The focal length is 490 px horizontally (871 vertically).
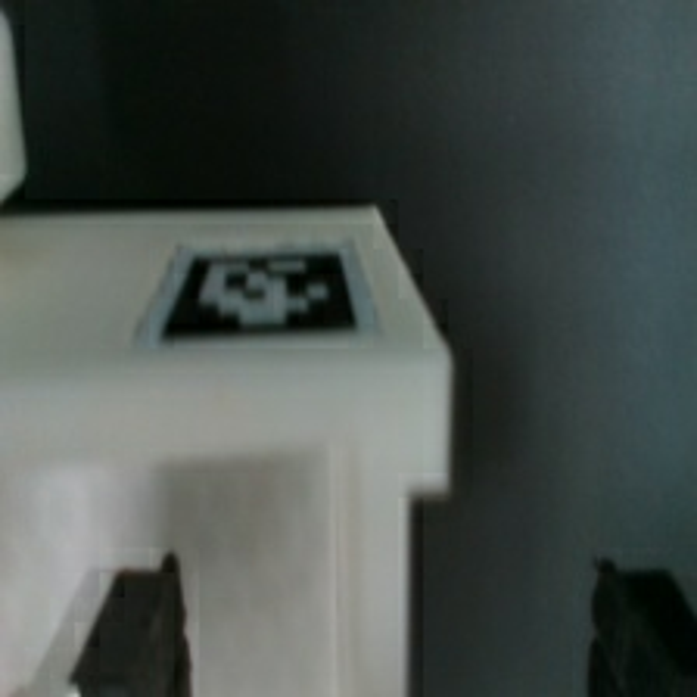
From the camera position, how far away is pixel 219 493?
0.090m

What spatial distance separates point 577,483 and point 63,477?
0.322 feet

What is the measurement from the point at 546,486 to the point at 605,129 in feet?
0.133

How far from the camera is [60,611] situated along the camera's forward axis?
0.091 m

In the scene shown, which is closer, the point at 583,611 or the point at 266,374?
the point at 266,374

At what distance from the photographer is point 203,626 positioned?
95 millimetres

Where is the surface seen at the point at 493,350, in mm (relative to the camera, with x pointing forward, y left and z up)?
(95, -27, -1)

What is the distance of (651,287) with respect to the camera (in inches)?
3.77

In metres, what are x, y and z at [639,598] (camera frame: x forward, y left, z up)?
(0.073, -0.042, -0.021)

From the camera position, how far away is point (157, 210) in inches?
3.30

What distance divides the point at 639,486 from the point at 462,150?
0.187 ft

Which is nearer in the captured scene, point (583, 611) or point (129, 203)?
point (129, 203)

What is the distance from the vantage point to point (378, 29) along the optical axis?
8.2 cm

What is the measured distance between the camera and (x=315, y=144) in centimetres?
8.5

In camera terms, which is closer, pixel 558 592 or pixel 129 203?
pixel 129 203

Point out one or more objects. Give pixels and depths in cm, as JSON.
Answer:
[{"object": "tray", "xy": [219, 406], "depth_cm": 4.2}]

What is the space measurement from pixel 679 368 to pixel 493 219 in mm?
44

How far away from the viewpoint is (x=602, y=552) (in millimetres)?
105
